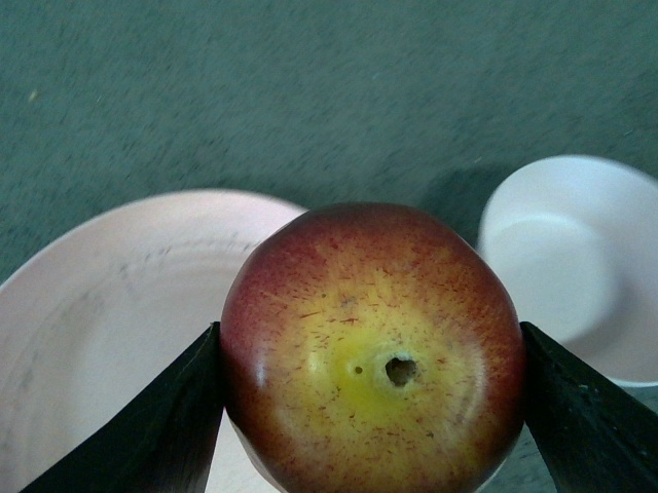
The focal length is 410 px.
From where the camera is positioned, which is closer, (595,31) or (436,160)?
(436,160)

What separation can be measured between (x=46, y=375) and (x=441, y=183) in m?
0.245

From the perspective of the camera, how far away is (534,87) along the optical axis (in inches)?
11.95

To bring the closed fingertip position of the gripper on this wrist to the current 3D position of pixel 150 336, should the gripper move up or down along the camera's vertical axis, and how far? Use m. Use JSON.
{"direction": "down", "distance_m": 0.022}

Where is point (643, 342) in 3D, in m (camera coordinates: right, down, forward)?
(0.159, 0.046, 0.205)

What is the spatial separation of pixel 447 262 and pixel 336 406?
36 mm

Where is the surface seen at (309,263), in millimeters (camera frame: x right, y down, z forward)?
(-4, 2, 84)

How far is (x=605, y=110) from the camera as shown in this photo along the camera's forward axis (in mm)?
297

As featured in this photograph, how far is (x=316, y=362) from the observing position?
0.078 meters

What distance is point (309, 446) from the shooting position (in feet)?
0.249

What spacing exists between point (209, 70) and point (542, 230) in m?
0.253

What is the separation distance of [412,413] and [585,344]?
0.617 feet

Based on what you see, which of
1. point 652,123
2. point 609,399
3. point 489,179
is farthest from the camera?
point 652,123

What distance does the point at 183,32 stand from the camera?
1.032 ft

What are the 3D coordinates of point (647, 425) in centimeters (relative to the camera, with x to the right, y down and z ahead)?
(5.2, 2.8, 6.7)

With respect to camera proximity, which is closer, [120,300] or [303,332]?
[303,332]

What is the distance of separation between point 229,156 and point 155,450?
22.3cm

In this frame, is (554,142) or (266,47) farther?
(266,47)

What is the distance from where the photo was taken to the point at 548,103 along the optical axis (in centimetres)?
29.8

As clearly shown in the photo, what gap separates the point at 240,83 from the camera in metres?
0.293

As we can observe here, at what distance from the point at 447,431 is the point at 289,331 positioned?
35 mm

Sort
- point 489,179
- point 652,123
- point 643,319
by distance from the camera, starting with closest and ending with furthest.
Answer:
point 643,319 → point 489,179 → point 652,123

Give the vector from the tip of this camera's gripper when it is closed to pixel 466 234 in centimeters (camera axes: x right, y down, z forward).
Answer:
(7.5, -3.2, 14.8)

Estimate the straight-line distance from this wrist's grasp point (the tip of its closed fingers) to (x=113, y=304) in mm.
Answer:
168

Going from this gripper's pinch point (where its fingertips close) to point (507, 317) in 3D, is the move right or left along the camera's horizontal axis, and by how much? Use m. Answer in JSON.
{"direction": "right", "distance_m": 0.029}

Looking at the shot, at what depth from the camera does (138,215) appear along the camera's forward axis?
217 millimetres

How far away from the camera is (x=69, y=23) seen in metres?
0.315
